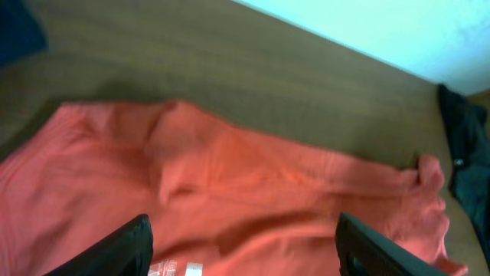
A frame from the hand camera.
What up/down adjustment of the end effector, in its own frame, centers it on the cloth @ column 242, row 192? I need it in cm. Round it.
11 down

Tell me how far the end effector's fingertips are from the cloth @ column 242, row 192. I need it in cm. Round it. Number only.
20

